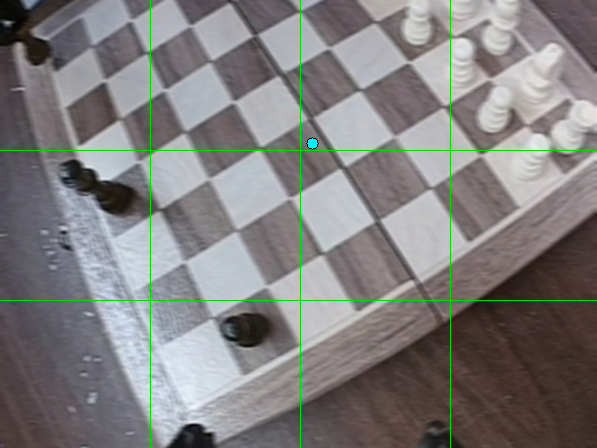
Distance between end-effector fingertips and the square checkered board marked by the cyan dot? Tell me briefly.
16.8 cm from the fingertips.
